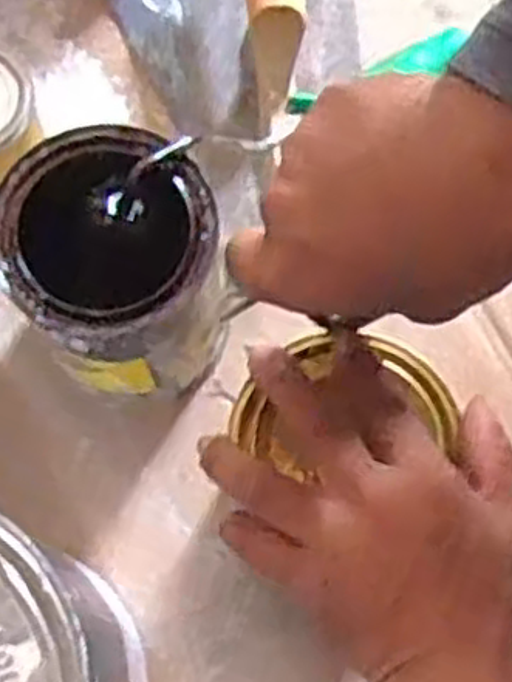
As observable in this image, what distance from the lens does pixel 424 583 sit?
0.394 m

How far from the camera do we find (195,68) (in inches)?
26.05

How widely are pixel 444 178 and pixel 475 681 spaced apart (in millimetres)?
194

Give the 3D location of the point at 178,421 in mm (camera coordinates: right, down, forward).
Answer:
(-45, 47, 595)

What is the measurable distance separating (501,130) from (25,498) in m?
0.378

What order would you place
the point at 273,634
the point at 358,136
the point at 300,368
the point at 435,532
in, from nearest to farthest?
1. the point at 358,136
2. the point at 435,532
3. the point at 300,368
4. the point at 273,634

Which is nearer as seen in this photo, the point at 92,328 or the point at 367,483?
the point at 367,483

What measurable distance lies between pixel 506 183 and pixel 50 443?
36.5cm

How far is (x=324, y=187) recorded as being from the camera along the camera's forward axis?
1.077 feet

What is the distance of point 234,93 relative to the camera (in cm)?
65.5

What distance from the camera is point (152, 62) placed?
661 millimetres

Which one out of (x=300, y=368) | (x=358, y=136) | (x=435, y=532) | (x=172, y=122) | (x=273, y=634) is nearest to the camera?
(x=358, y=136)

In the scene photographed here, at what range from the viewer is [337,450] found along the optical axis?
1.429 ft

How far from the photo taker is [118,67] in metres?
0.664

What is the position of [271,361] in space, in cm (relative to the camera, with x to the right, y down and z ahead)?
(0.7, 0.9, 44.5)

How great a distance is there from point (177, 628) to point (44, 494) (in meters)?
0.107

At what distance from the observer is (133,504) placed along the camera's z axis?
0.582 m

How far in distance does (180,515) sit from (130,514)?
0.028 m

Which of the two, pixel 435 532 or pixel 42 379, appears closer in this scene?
pixel 435 532

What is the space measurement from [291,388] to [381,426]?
42mm

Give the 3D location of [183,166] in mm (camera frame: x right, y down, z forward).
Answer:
(-34, -82, 489)

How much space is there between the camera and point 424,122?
0.302 metres

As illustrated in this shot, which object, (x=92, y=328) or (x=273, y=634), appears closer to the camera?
(x=92, y=328)
